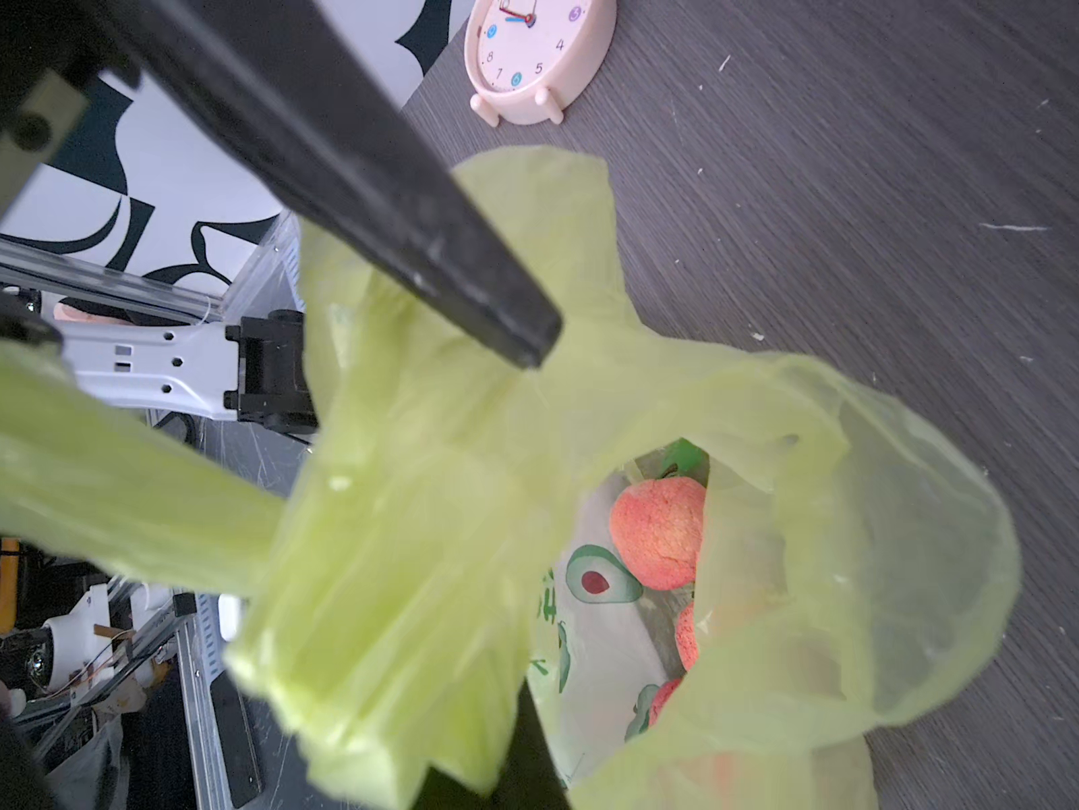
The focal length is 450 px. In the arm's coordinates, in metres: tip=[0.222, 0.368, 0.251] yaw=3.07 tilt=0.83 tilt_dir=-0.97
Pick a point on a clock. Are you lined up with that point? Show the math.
Clock: pixel (535, 43)
Going straight down, the gripper lands at: (693, 558)
Error right in the image ≈ -0.100 m
Error up in the image ≈ 0.353 m
Image right, in the arm's axes = (cos(yaw), sin(yaw)) = (cos(3.07), sin(3.07)) = (-0.997, 0.072)
Image up, in the arm's axes = (-sin(yaw), cos(yaw)) = (-0.072, -0.997)
Move = error right * image right + error up * image up = -0.100 * (-0.997, 0.072) + 0.353 * (-0.072, -0.997) = (0.074, -0.359) m
Target = tip + move = (0.222, 0.368) + (0.074, -0.359) = (0.296, 0.009) m
Length of the move = sqrt(0.074^2 + (-0.359)^2) = 0.367 m
Lined up (within 0.02 m)? 0.367 >= 0.02, so no
